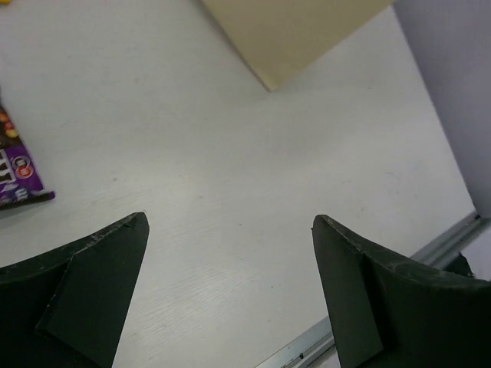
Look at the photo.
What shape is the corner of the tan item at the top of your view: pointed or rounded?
Pointed

How far forward must the end effector still travel before its fingertips draw level with the purple packet at (16, 172)?
Around 3.5 inches to go.

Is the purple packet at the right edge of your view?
No, it's at the left edge.

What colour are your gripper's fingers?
Black

What direction, left or right, puts the gripper in line with the purple packet at (16, 172)?
Left, that's it.

